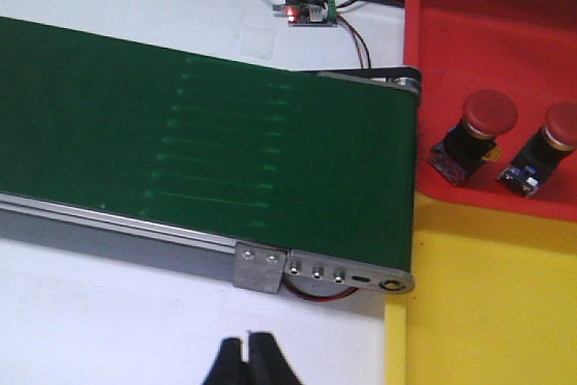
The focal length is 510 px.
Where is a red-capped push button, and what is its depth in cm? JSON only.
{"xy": [488, 109], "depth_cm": 36.4}
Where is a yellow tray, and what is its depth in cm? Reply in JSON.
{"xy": [481, 352], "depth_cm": 36.4}
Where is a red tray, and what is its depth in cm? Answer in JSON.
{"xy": [509, 47], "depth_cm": 50.1}
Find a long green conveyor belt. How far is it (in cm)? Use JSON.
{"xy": [174, 145], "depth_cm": 34.9}
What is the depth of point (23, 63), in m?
0.373
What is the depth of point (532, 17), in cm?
50.5
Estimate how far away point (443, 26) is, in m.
0.507
